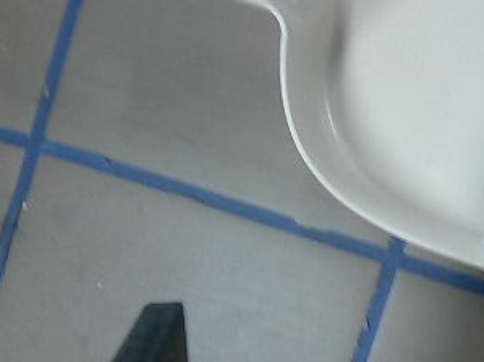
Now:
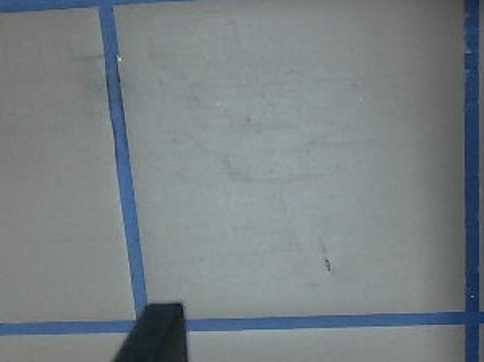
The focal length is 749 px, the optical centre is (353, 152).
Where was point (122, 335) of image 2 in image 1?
out of view
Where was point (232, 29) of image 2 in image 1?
[141, 217]
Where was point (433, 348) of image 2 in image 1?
out of view
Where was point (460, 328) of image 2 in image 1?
out of view
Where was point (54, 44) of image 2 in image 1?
out of view
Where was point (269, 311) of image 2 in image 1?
out of view
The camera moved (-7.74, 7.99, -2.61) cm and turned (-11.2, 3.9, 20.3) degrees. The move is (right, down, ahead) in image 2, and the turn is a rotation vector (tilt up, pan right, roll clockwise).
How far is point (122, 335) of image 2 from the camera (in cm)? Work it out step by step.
Match in image 1: out of view, so can't triangulate
Depth by eye ≈ 51.7 cm
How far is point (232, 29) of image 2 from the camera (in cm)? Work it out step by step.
Match in image 1: (141, 217)
Lens distortion: small
With the camera's turn undone = (141, 217) rotated by (11.2, -3.9, -20.3) degrees = (98, 153)
Shift in x = 98 − 232 = -134 px
Pixels from centre = 98 − 353 = -255 px
Depth = (focal length × move right − pixels from centre × move ahead) / shift = (749 × (-7.74) − (-255) × (-2.61)) / (-134) = (-5797.26 − 665.55) / (-134) = -6462.81 / (-134) = 48.2 cm
